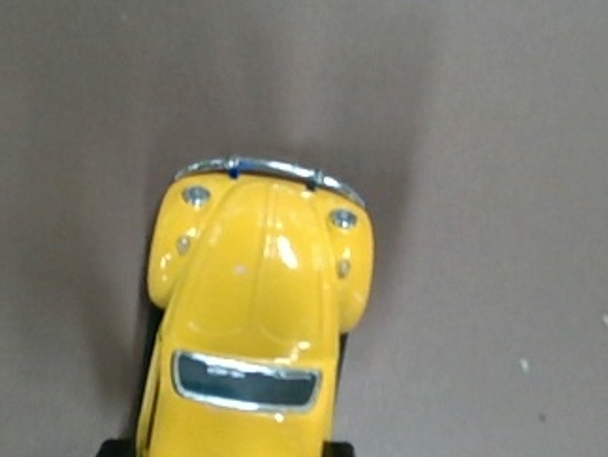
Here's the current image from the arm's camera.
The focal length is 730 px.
the point at column 251, row 25 camera depth - 15.2 centimetres
the point at column 337, row 245 observed depth - 14.8 centimetres
direct distance the point at column 183, row 198–the car @ column 253, row 365 - 3.6 centimetres
camera-to-car @ column 253, row 365 distance - 14.0 centimetres
the point at column 428, row 141 observed depth - 16.1 centimetres
the point at column 262, row 331 camera distance - 14.0 centimetres
